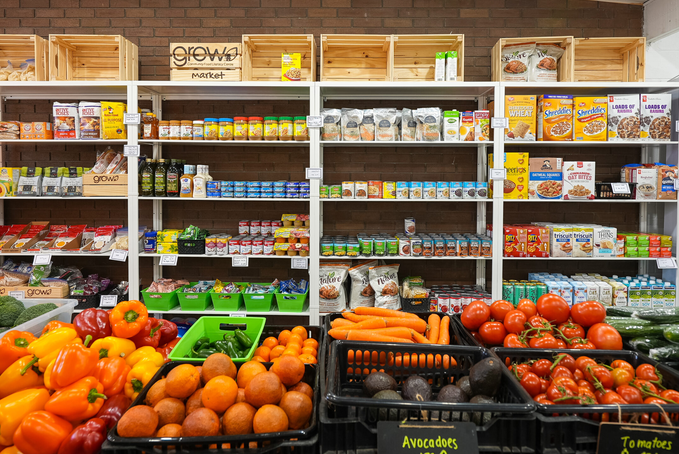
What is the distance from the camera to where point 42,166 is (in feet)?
13.8

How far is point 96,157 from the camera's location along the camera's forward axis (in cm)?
419

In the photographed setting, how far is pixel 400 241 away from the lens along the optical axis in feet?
12.2

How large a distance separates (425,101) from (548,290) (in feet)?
6.33

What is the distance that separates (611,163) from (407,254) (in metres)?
2.14

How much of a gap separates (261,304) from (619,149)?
3482mm

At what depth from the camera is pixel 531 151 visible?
4.19 meters

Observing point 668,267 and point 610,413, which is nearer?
point 610,413

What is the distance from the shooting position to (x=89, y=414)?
4.41ft

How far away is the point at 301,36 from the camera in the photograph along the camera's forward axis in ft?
12.3

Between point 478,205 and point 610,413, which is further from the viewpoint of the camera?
point 478,205

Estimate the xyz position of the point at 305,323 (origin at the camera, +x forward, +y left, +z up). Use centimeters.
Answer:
(408, 30, -86)

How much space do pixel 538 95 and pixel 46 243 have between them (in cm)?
434

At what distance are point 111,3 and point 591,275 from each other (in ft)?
16.4

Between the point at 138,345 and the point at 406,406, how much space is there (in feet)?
4.13

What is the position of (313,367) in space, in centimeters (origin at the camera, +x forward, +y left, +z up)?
(157, 9, -48)

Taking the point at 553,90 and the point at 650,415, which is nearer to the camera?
the point at 650,415

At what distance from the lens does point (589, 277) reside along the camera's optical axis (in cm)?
394

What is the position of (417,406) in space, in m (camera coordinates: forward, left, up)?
(1.19, -0.20, -0.46)

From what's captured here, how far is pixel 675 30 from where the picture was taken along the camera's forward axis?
381 cm

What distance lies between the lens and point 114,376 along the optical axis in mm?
1520
